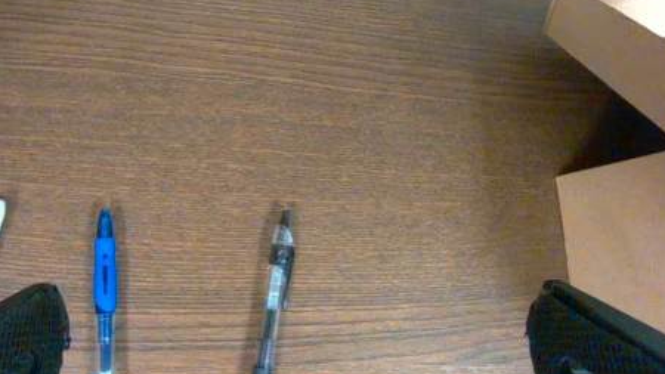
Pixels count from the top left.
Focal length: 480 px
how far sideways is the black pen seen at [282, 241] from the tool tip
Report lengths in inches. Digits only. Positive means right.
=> -0.5
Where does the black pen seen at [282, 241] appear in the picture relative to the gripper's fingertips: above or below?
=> above
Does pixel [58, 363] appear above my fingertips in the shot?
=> no
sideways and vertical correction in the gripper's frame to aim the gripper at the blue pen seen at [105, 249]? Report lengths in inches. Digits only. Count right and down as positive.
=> (-4.4, 4.0)
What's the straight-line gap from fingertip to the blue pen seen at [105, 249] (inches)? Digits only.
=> 8.1
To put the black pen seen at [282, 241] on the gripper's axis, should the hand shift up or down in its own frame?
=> down
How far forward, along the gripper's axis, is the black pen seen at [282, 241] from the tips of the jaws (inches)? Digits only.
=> 6.3
